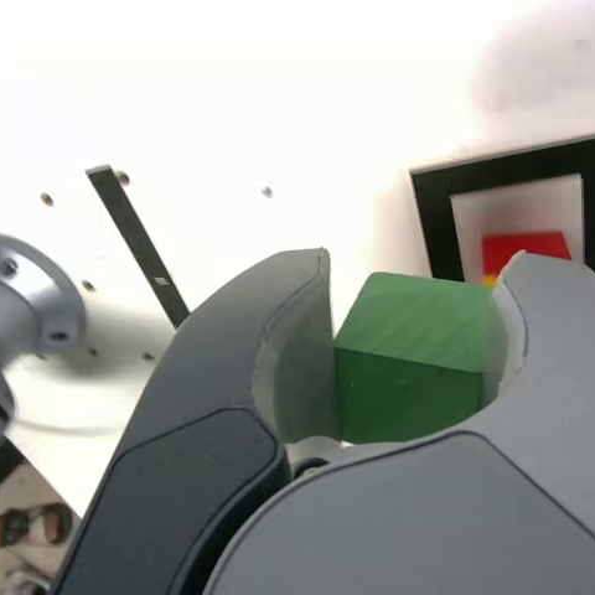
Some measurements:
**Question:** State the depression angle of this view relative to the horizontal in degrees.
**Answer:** roughly 51°

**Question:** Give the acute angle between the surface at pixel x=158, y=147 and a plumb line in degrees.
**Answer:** roughly 90°

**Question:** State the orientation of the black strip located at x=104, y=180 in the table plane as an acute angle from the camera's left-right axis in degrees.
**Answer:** roughly 70°

